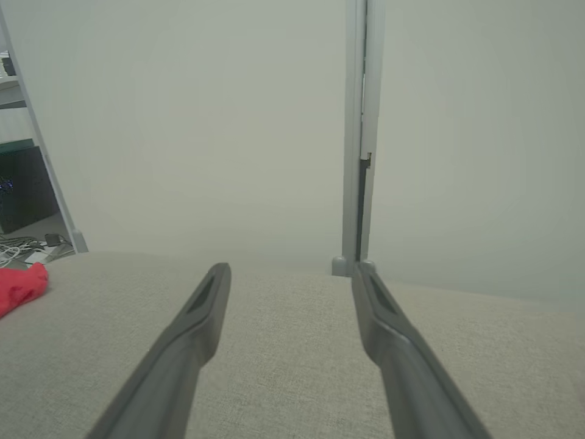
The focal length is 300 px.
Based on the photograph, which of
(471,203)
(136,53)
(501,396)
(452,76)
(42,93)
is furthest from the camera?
(42,93)

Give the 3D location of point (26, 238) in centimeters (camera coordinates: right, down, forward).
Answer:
(-150.7, 10.3, 162.6)

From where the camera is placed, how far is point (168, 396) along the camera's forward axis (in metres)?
0.06

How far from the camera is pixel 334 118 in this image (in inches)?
26.87

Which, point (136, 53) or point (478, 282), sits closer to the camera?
point (478, 282)

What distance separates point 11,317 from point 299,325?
1.316 ft

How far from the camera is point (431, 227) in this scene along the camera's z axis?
2.263 feet

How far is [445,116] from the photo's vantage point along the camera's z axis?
2.006 ft

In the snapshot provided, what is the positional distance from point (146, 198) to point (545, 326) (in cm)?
97.4

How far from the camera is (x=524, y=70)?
0.55 m

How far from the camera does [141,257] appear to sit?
567 millimetres

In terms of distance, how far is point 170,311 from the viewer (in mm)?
377

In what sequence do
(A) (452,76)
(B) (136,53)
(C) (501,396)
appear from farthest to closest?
(B) (136,53) > (A) (452,76) > (C) (501,396)

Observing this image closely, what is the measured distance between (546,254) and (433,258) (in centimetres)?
21.9

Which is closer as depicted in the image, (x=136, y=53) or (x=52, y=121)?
(x=136, y=53)

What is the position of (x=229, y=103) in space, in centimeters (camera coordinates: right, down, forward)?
(-15.4, -28.0, 74.5)

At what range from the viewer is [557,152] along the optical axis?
56.8 cm

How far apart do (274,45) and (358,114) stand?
9.21 inches

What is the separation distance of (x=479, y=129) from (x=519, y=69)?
0.11m

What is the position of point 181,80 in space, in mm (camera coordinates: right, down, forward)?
(-277, -345, 764)

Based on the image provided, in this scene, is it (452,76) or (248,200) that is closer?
(452,76)

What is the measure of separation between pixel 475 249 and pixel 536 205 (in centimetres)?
14.2

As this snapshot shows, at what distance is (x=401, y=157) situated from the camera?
66.2 cm
